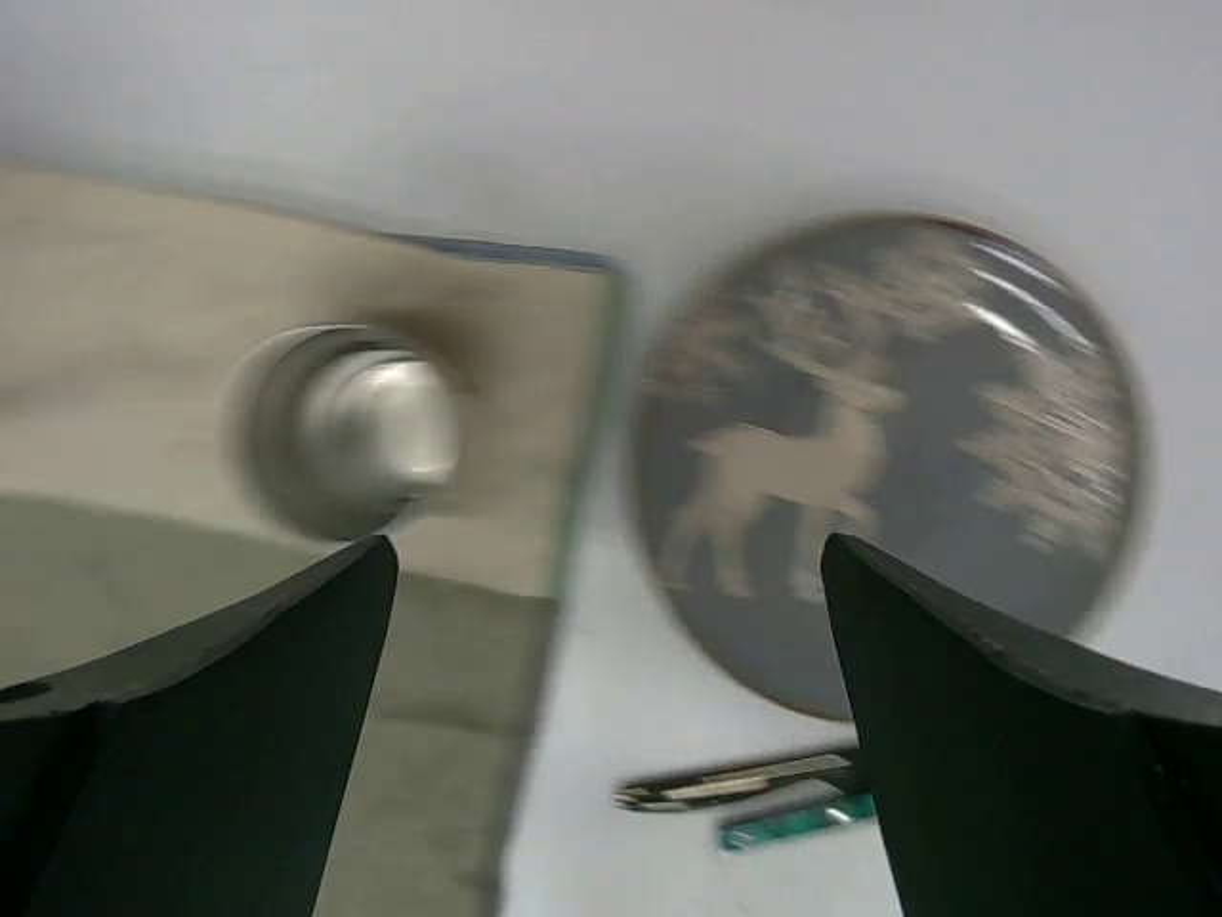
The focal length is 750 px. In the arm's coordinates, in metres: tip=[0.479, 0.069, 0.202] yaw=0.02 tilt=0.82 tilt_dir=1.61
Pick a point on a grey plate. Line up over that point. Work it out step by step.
Grey plate: at (902, 383)
Spot straight below the gripper: (621, 482)
Gap right in the image ≈ 0.121 m
Gap up in the image ≈ 0.043 m
Image right, in the arm's axes = (cos(yaw), sin(yaw)) = (cos(0.02), sin(0.02)) = (1.000, 0.020)
Image up, in the arm's axes = (-sin(yaw), cos(yaw)) = (-0.020, 1.000)
Move = gap right × image right + gap up × image up = 0.121 × (1.000, 0.020) + 0.043 × (-0.020, 1.000) = (0.120, 0.045) m
New position = tip + move = (0.479, 0.069) + (0.120, 0.045) = (0.599, 0.114) m
Length of the move = √(0.120² + 0.045²) = 0.128 m
Lined up before moving (within 0.02 m)? 0.128 ≥ 0.02, so no
